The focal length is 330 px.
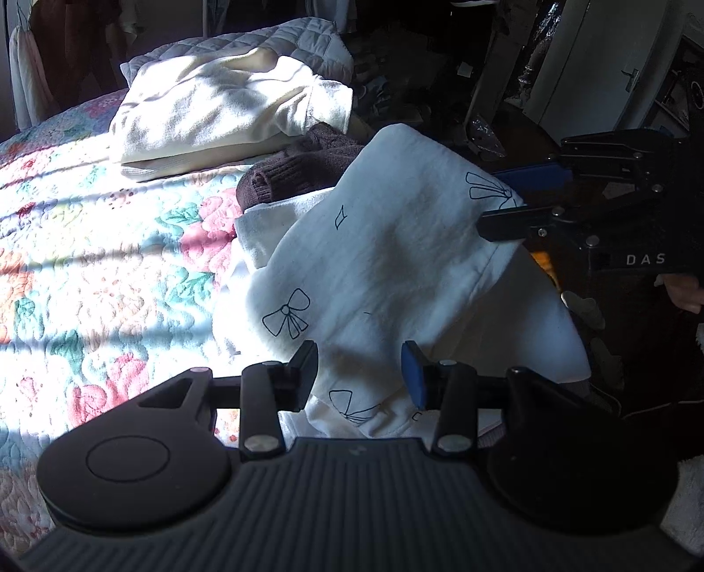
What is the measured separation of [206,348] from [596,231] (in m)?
0.32

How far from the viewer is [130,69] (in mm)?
497

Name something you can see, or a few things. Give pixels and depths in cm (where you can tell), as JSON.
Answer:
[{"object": "brown knit", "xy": [308, 163], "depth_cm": 36.6}, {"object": "folded cream garment", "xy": [220, 109], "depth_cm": 38.2}, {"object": "floral quilt", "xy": [100, 247], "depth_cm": 33.0}, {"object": "door", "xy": [607, 65]}]

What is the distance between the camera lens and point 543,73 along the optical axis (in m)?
2.23

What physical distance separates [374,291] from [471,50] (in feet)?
5.22

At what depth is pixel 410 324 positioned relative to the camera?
0.16m

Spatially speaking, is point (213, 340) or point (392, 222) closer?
point (392, 222)

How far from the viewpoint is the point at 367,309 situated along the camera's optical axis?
16.2 cm

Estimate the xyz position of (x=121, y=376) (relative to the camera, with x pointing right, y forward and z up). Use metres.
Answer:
(-0.234, 0.254, -0.104)

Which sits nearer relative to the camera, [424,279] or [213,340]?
[424,279]

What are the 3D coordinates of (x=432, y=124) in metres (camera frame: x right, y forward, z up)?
(0.455, 1.771, 0.873)

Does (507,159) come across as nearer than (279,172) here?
No

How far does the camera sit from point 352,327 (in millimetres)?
161

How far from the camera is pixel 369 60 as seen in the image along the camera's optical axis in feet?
4.33

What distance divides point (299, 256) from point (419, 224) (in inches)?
2.59

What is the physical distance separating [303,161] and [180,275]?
19.3cm

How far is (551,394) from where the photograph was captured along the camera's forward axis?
0.07 metres

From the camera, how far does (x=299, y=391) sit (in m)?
0.10
